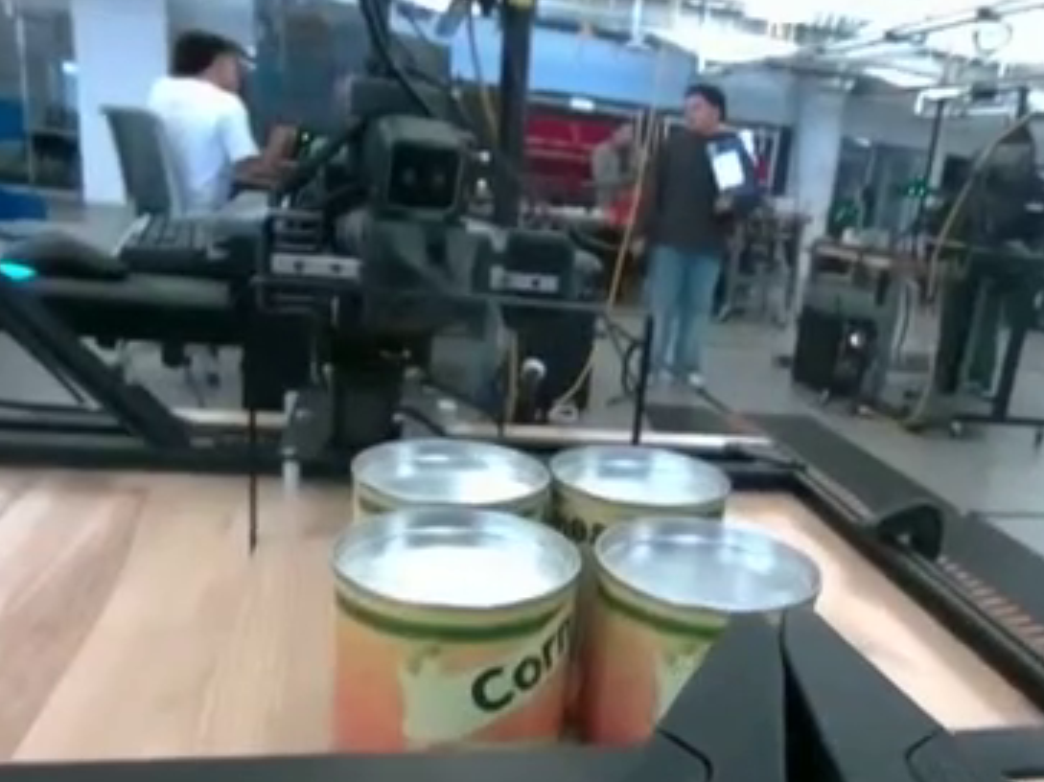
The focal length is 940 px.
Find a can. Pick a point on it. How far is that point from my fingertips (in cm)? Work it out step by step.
Where the fingertips would meet: at (754, 661), depth ≈ 10.9 cm
Can: at (429, 470), depth ≈ 32.4 cm
Ahead = object depth − fingertip depth = 32.4 − 10.9 = 21.5 cm
Right of the fingertips ≈ -9.1 cm
Down from the fingertips ≈ -2.9 cm
Distance = √(ahead² + right² + down²) = √(21.5² + (-9.1)² + (-2.9)²) = 23.5 cm
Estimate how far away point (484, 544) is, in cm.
26.9
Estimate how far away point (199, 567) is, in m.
0.55
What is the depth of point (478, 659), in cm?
24.2
